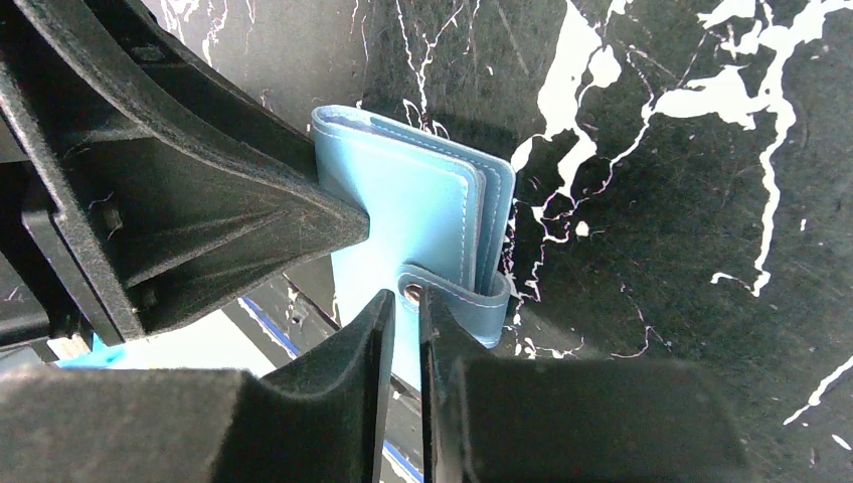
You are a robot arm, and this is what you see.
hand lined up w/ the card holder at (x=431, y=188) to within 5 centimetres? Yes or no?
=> yes
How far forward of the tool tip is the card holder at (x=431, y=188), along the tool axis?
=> 0.6 inches
